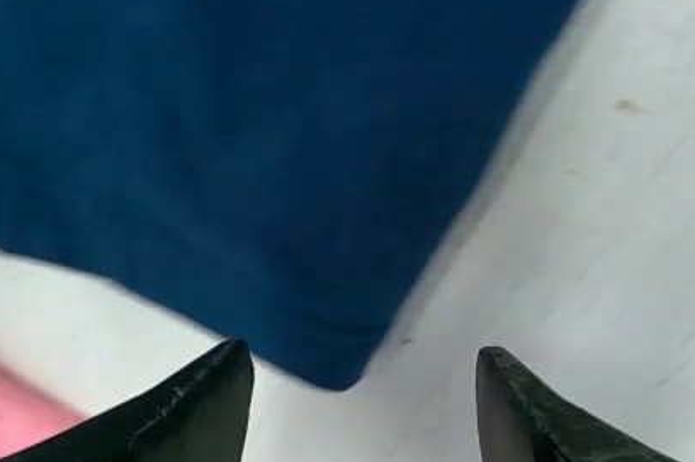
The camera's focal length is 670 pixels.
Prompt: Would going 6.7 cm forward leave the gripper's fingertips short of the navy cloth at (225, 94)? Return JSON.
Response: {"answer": false}

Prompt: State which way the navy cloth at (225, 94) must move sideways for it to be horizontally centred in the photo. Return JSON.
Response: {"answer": "right"}

